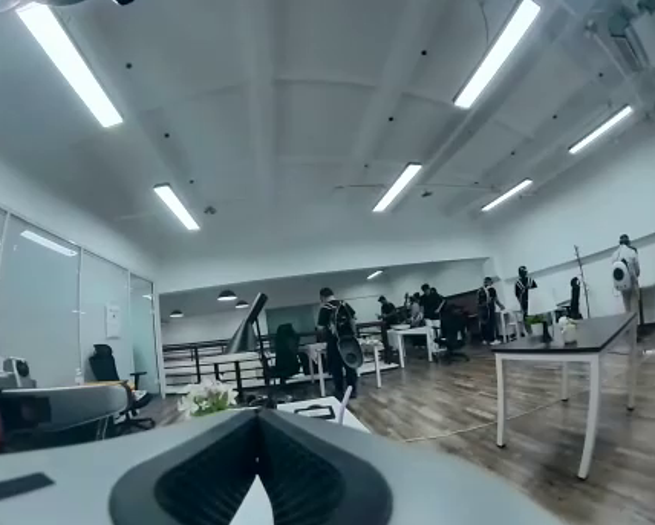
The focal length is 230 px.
Q1. What's the range from the camera to the spot at x=204, y=282? No need to be exact.
A1. 415 centimetres.

Q2. How far away from the viewer does the spot at x=242, y=248 sit? No need to be exact.
A2. 456 centimetres.

Q3. Work out how far the spot at x=176, y=366 is from the camera's viewpoint. No need to be exact.
A3. 386 centimetres.

Q4. Which is closer to where the photo was taken from, the spot at x=415, y=140 or the spot at x=242, y=300?
A4. The spot at x=415, y=140.

Q5. depth of the spot at x=270, y=273
No need to be exact.
A5. 454 centimetres.

Q6. In this picture, how far from the camera is the spot at x=423, y=222? No need to be exact.
A6. 565 centimetres.

